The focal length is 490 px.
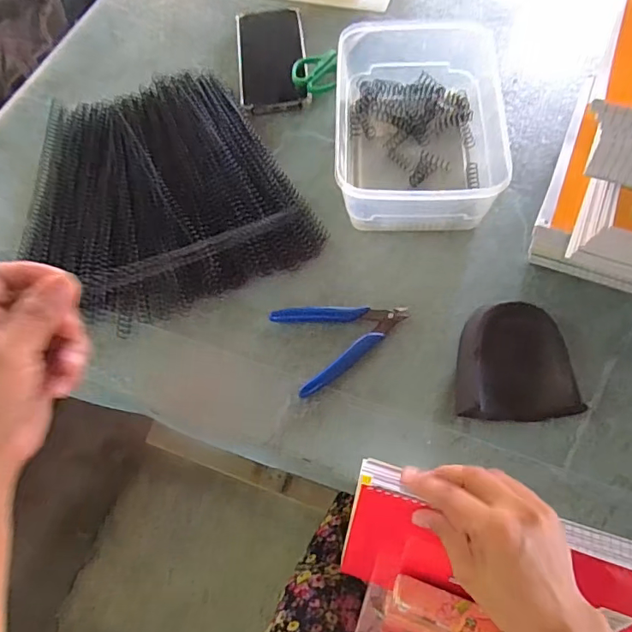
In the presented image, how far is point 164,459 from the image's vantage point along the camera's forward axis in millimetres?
1240

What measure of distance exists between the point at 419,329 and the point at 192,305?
0.705 feet

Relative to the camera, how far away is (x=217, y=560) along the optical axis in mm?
1141

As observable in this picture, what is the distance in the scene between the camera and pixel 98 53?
688 mm

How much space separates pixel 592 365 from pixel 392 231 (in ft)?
0.73

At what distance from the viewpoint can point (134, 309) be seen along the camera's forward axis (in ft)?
1.56

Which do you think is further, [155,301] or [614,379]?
[155,301]

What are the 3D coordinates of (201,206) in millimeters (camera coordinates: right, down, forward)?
(-114, -107, 515)

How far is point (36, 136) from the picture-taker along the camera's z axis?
1.981 feet

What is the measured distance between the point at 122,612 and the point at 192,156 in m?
1.09

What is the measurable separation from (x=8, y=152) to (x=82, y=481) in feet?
3.15

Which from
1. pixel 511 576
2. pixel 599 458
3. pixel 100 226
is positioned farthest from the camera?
pixel 100 226

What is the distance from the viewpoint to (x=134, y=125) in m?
0.58

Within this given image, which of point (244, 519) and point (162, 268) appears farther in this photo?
point (244, 519)

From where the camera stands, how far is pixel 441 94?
22.74 inches

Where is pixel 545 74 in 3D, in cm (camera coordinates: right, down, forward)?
(27.6, -28.5, 60.5)

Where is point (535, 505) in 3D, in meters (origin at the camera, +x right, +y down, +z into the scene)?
(0.133, 0.115, 0.280)

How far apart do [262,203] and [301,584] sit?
15.71 inches

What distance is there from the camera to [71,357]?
29.8 cm

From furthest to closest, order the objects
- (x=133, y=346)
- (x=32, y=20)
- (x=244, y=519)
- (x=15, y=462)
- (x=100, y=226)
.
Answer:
1. (x=32, y=20)
2. (x=244, y=519)
3. (x=100, y=226)
4. (x=133, y=346)
5. (x=15, y=462)

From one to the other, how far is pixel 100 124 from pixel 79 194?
0.318 feet

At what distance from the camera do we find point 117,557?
1173 mm

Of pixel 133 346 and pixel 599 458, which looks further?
pixel 133 346
